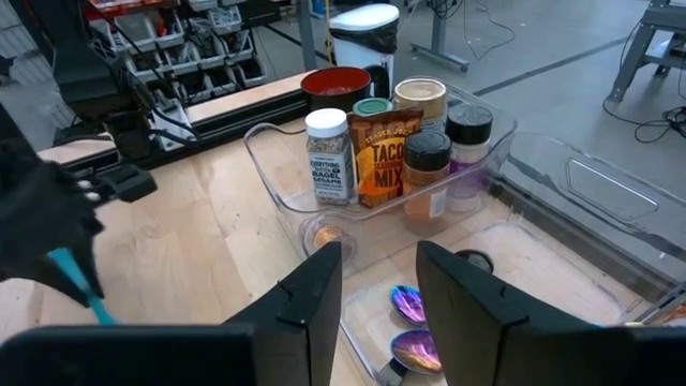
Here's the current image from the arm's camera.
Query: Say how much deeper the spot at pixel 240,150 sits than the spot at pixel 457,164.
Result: About 192 mm further away.
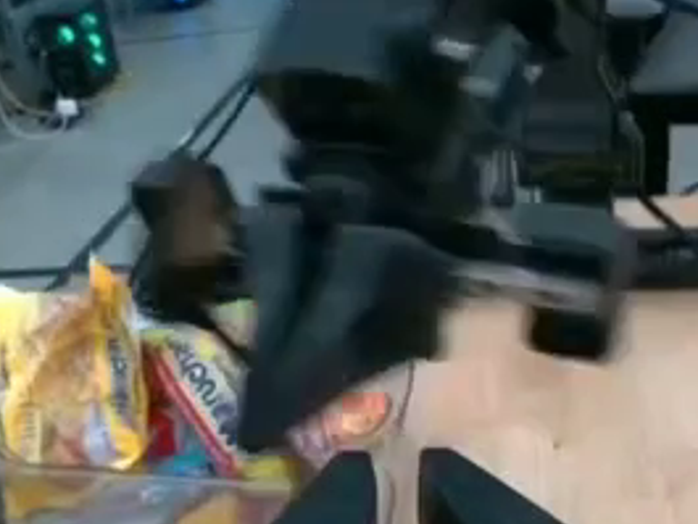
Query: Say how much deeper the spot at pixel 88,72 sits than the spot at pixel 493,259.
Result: About 4408 mm further away.
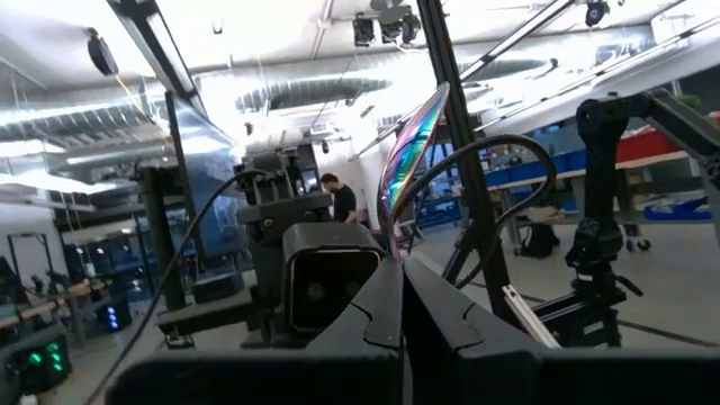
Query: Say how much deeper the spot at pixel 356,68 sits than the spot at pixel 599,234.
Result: About 3862 mm further away.
